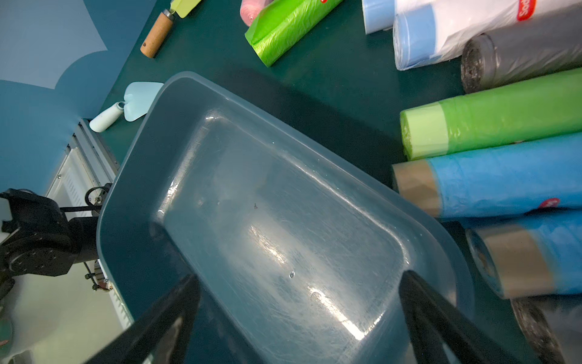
If I slice the image with a vertical cut through the gripper, which piece, left or right, would not contain the green roll at (435, 125)?
A) left
B) right
Answer:
A
Is the pixel column number of the green roll at (435, 125) lower than that of the image's centre column?
A) yes
B) no
Answer:
B
Plotting raw top-origin pixel (x, y) centers on a standard y-up chart, which point sits nearer the chart's bottom, the grey roll at (510, 48) or the green roll at (435, 125)?
A) the green roll
B) the grey roll
Answer:
B
